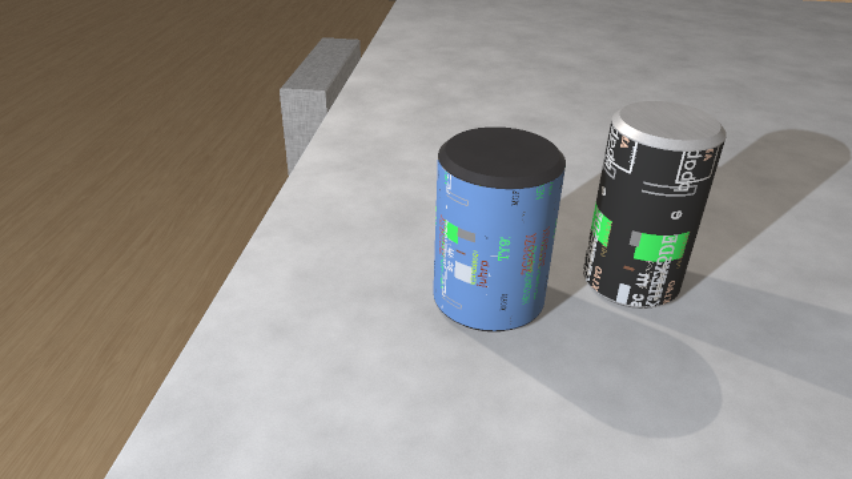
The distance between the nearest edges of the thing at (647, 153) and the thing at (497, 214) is 1.3 in.
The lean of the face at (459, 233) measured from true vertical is 0 degrees.
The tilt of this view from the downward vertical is 56 degrees.
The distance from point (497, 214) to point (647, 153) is 3.7 in.
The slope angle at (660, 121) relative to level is 0 degrees.
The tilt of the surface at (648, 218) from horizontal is 90 degrees.
